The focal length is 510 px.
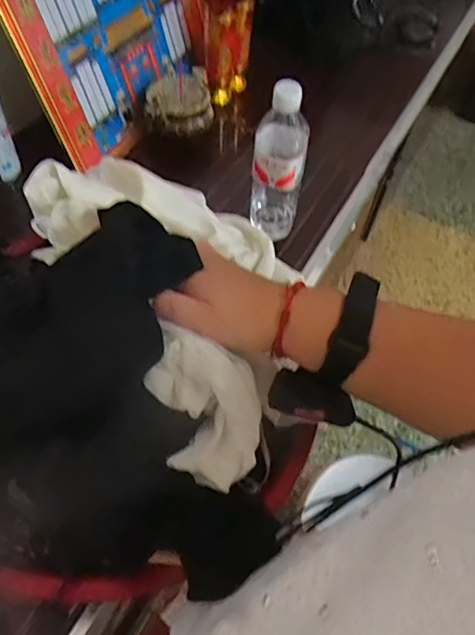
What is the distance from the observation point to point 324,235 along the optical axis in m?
1.378

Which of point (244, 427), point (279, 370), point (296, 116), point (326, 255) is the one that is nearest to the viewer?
point (244, 427)

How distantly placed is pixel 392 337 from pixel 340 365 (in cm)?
6.1

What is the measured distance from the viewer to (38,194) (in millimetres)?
434

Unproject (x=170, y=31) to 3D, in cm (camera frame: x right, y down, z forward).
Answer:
(-11.9, -50.4, 89.7)

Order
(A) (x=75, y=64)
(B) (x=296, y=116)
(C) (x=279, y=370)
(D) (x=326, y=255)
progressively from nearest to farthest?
(C) (x=279, y=370)
(B) (x=296, y=116)
(A) (x=75, y=64)
(D) (x=326, y=255)

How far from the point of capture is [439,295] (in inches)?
75.01

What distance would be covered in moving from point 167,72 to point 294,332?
0.713 m

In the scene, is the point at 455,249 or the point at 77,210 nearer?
the point at 77,210

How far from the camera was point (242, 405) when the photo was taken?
0.374m

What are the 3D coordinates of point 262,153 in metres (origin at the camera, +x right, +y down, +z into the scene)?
(0.032, -0.211, 0.653)

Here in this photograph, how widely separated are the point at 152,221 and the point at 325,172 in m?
0.849

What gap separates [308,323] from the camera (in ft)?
1.283

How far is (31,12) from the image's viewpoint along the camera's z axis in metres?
0.665

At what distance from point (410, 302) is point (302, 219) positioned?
0.817 metres

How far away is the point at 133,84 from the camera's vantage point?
840 millimetres

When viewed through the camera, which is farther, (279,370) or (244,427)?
(279,370)

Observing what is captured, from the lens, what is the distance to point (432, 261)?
198.1 cm

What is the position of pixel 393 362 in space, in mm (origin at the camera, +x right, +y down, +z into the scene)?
(116, 34, 377)

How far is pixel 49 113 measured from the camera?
72.4 centimetres

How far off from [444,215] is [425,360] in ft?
6.581

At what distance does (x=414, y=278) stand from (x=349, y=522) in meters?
1.766
